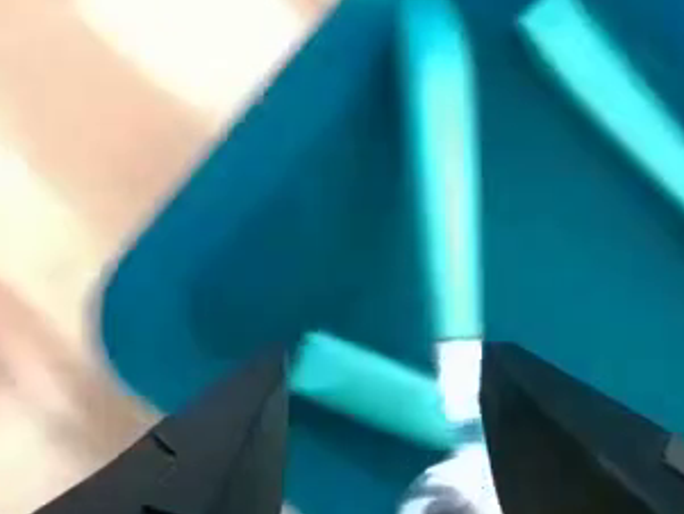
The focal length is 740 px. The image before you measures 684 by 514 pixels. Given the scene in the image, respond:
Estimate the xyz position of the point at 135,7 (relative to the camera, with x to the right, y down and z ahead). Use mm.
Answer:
(-63, -75, 224)

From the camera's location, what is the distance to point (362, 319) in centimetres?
22.7

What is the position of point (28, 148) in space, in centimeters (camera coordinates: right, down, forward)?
(-9.2, -3.2, 21.6)

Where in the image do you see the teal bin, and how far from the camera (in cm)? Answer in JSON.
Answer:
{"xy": [607, 283], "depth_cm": 24.0}

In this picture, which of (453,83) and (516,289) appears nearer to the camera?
(453,83)

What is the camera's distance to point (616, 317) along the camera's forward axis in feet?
0.787

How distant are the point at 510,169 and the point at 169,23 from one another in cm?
11.5

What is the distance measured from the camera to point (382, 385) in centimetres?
21.0

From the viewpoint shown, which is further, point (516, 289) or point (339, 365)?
point (516, 289)

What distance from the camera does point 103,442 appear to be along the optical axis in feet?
0.703

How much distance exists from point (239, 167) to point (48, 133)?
0.064 meters

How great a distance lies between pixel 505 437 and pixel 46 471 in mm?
161

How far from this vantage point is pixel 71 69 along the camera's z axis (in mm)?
220

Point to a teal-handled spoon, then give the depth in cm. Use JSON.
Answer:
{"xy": [439, 192], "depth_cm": 19.6}

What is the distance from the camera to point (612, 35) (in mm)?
248

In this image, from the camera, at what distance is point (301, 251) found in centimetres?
22.5

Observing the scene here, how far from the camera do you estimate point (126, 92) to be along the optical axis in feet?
0.728

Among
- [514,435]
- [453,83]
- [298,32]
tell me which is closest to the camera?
[514,435]

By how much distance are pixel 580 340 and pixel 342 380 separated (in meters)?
0.081
